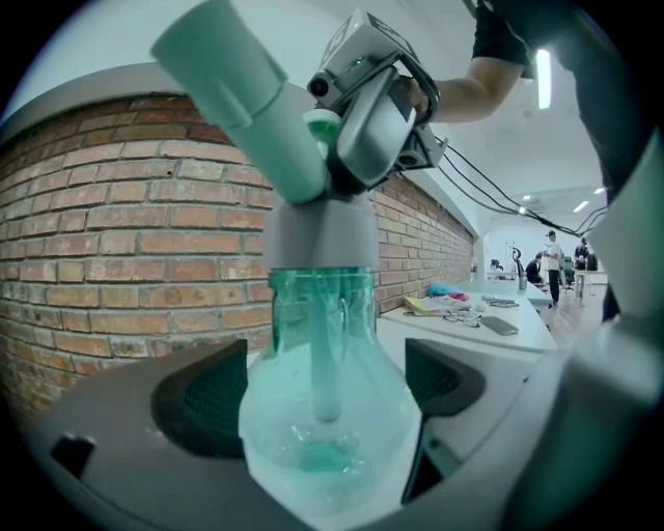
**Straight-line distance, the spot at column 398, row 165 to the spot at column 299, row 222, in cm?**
14.3 cm

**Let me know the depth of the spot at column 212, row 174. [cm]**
29.0 cm

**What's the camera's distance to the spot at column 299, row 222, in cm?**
6.6 cm

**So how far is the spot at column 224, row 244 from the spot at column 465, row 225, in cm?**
223.6 cm

